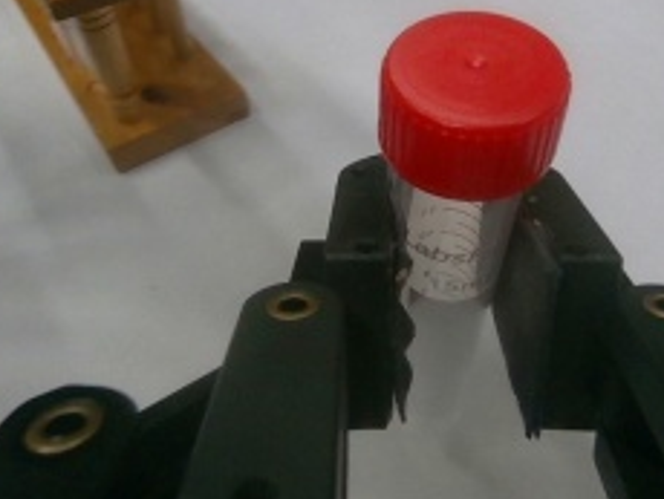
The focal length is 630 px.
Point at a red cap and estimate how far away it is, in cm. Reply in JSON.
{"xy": [474, 76], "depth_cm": 5.7}
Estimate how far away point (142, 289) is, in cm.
23.6
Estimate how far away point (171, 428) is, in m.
0.065
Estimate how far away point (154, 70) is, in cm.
30.8
